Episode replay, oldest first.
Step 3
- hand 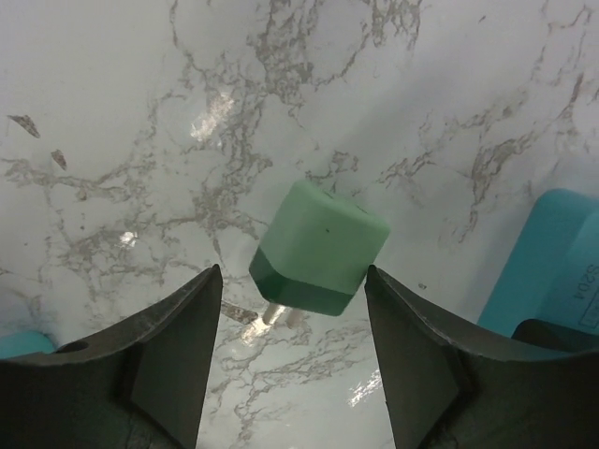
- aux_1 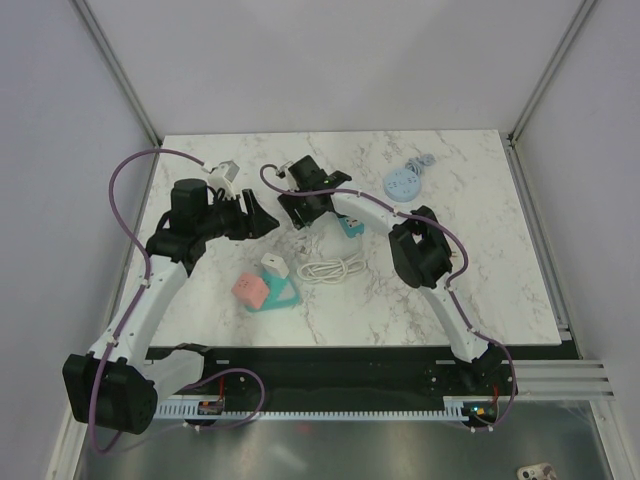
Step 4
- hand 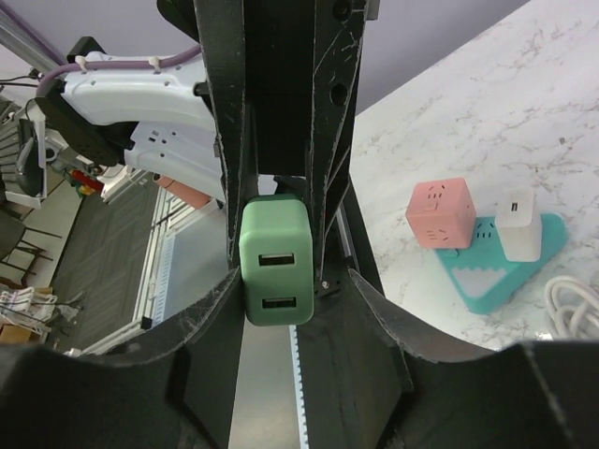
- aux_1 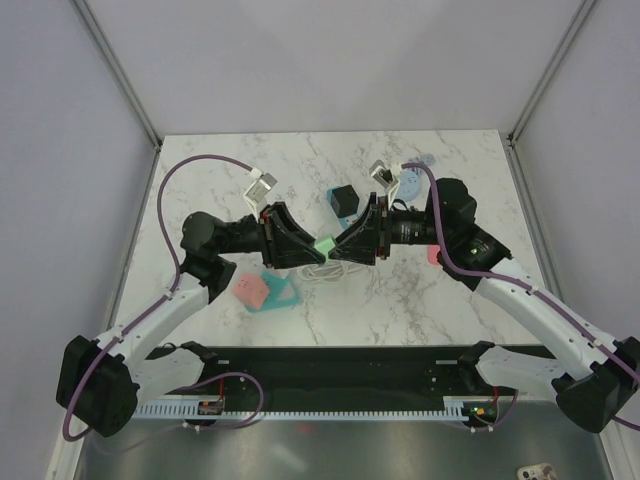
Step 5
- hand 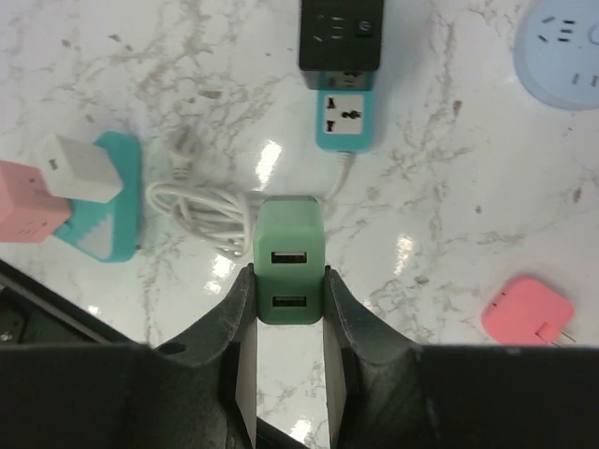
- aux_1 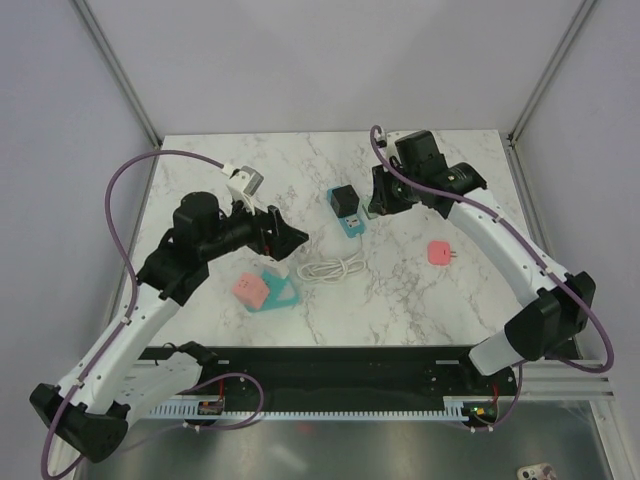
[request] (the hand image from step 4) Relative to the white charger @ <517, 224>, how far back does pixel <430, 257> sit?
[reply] About 0.146m
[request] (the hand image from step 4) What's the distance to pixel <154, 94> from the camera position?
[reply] About 0.337m
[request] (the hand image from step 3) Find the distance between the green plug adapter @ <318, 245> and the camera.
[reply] About 0.139m
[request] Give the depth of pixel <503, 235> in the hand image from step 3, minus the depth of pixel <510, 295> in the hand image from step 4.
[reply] -0.242m
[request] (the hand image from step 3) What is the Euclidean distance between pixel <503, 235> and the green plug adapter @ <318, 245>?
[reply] About 0.088m
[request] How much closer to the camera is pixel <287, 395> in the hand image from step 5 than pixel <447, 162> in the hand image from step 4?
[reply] 0.145m
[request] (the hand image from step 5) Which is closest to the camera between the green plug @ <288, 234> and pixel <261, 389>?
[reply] The green plug @ <288, 234>
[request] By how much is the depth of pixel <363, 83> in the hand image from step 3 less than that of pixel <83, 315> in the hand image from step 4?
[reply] 3.027m
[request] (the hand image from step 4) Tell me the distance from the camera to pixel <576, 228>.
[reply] About 0.398m
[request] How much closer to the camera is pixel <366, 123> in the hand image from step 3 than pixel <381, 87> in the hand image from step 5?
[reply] 0.184m
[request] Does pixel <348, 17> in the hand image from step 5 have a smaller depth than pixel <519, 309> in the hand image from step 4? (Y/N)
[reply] Y
